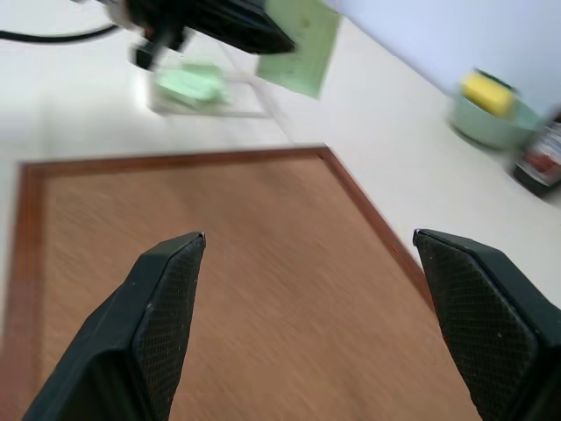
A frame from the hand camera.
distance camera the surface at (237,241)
Approximately 27 cm.
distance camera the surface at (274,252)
Approximately 27 cm.
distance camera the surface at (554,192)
Approximately 47 cm.
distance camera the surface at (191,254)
Approximately 9 cm.
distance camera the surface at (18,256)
Approximately 22 cm.
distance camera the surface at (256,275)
Approximately 25 cm.
